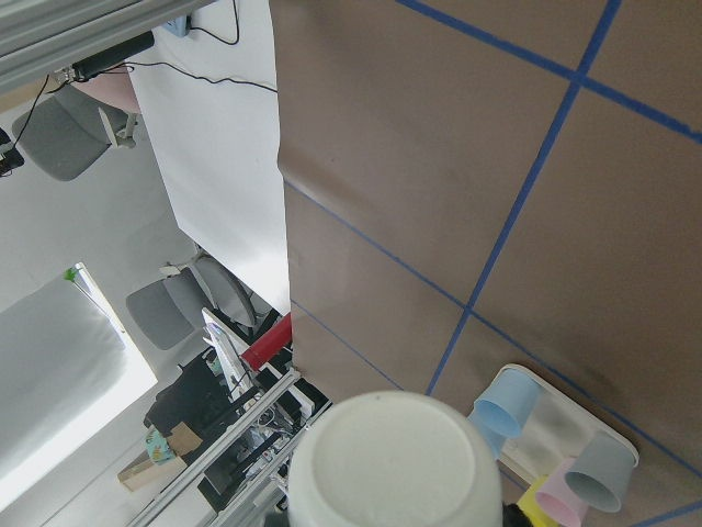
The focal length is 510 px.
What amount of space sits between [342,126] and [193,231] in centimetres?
114.2

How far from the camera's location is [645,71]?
0.414 m

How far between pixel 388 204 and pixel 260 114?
0.425 meters

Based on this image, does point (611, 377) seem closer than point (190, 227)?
Yes

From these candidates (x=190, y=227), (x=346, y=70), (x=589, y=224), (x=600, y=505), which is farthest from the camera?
(x=190, y=227)

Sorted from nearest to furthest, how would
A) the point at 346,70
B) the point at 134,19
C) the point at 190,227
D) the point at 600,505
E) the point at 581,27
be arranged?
1. the point at 581,27
2. the point at 134,19
3. the point at 346,70
4. the point at 600,505
5. the point at 190,227

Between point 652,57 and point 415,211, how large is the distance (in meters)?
0.360

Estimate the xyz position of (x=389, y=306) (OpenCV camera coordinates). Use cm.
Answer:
(6.9, 8.3, 93.2)

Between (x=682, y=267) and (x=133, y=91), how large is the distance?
1420mm

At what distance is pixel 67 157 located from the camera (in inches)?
91.14

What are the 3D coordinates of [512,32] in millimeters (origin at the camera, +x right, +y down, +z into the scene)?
(148, -212, 469)

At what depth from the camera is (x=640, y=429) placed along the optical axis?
677 mm

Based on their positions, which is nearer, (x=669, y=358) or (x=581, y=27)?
(x=581, y=27)

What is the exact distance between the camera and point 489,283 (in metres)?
0.706

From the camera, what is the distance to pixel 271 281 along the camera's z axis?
1.526 meters

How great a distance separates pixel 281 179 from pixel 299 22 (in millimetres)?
504

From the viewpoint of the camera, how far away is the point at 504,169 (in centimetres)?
57.0

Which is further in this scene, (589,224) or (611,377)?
(611,377)

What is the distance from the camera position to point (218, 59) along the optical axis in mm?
1010

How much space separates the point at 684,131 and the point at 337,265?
0.639 m

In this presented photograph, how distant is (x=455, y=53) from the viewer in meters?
0.523

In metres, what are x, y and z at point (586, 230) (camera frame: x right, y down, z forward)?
(0.251, -0.034, 0.545)

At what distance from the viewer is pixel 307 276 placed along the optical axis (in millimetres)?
1092
